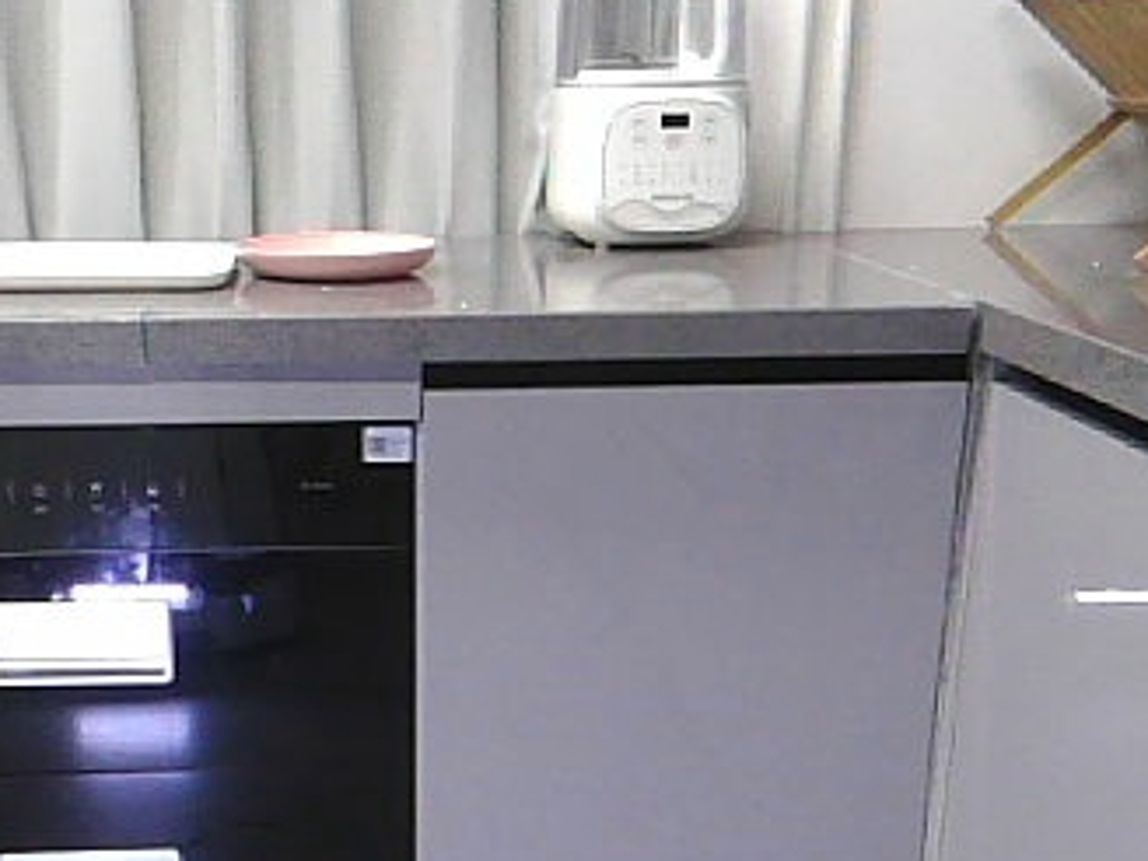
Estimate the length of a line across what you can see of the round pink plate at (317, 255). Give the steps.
True span ~ 18.2 cm
Edge pixels: (239, 255), (432, 255)
Apparent span = 432 - 239 = 193 px
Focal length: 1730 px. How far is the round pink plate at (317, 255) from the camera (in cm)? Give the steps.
Distance = focal length * true span / apparent span = 1730 * 18.2 / 193 = 163.1 cm
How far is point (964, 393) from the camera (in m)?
1.464
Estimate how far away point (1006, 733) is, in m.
1.383
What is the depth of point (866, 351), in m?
1.441
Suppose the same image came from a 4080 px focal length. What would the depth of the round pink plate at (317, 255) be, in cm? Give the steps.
Distance = focal length * true span / apparent span = 4080 * 18.2 / 193 = 384.7 cm
